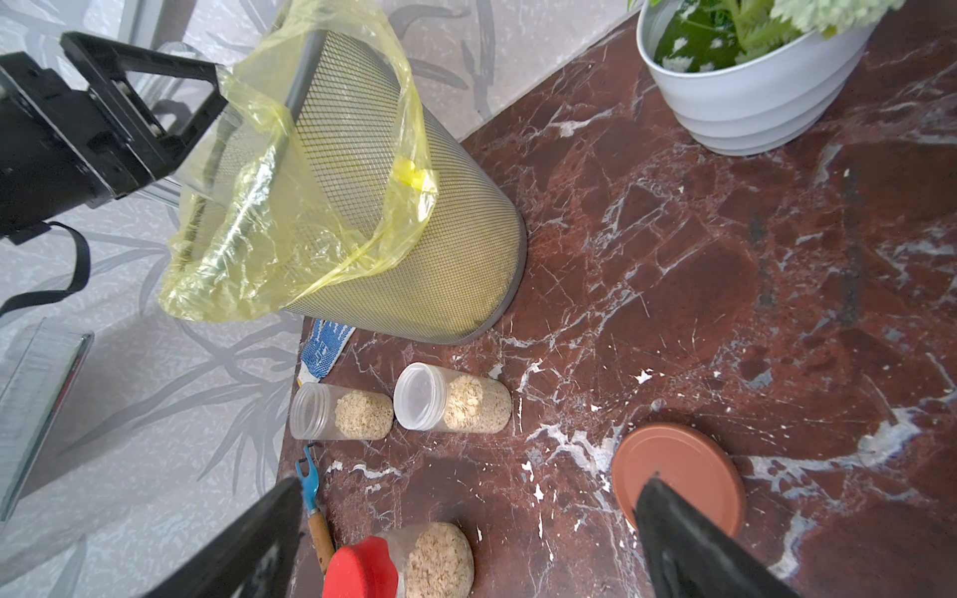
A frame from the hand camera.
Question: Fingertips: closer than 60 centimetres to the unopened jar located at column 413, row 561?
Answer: Yes

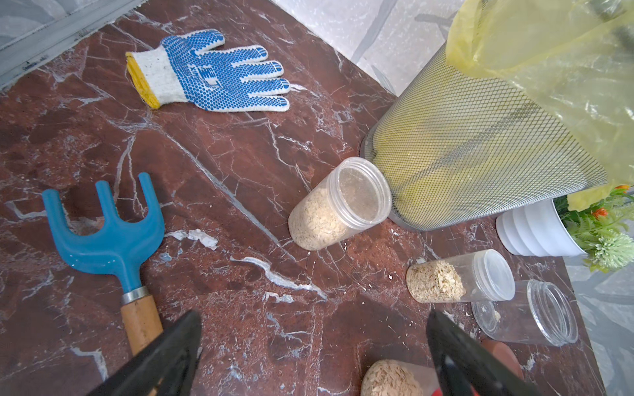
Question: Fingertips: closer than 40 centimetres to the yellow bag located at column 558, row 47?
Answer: Yes

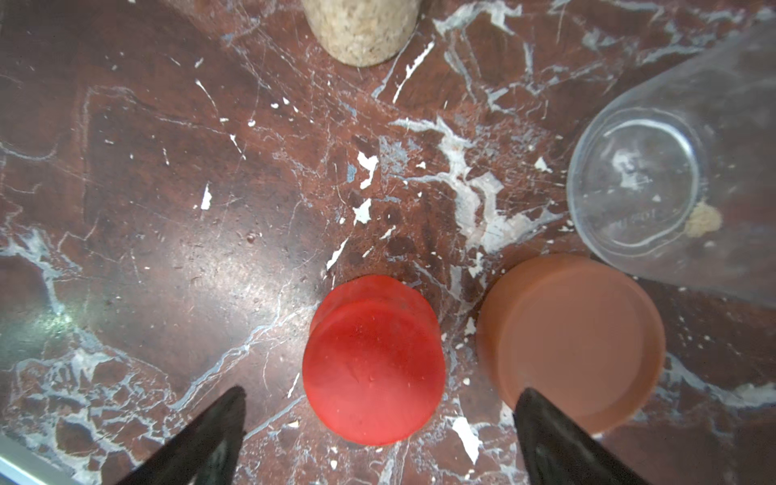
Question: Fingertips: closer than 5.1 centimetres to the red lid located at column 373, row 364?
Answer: Yes

